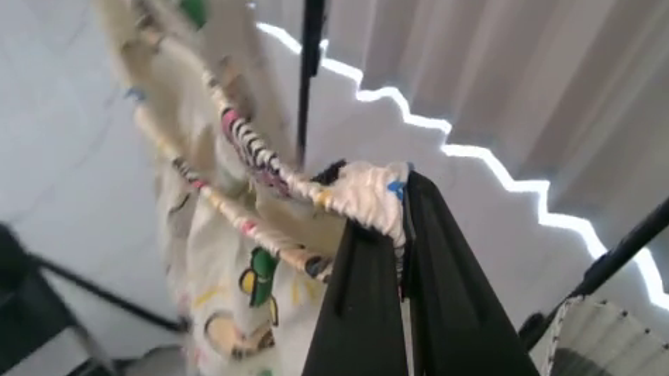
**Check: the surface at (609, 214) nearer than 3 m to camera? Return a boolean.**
true

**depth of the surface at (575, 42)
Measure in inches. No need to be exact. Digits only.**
50

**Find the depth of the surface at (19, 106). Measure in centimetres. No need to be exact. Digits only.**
145

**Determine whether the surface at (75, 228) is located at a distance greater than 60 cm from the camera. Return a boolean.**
true

